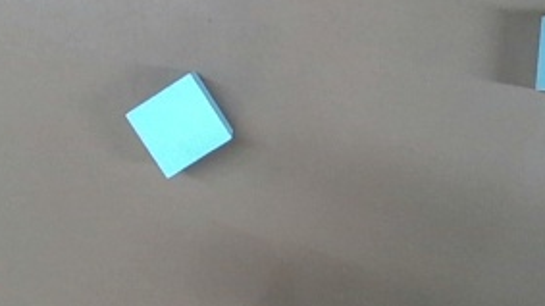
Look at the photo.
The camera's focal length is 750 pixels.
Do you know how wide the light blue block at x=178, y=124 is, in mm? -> Best guess: 63 mm.
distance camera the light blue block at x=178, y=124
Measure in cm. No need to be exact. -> Roughly 58 cm from the viewpoint.
